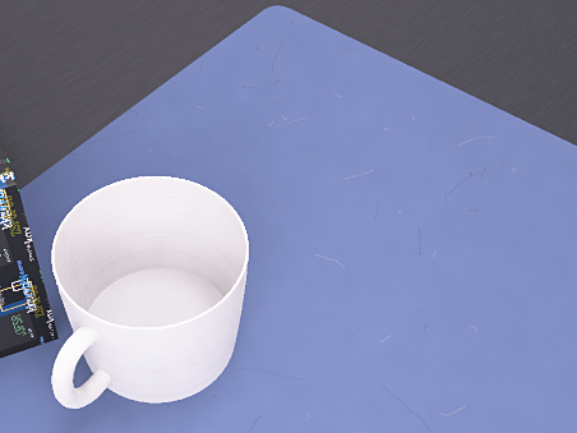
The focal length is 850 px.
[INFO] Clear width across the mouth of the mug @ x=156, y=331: 3.8 inches
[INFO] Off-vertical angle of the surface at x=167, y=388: 6 deg
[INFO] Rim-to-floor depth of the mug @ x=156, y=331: 2.9 inches
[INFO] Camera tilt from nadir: 41 deg
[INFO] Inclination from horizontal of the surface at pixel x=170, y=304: 0 deg
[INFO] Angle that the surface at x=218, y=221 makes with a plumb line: 3 deg
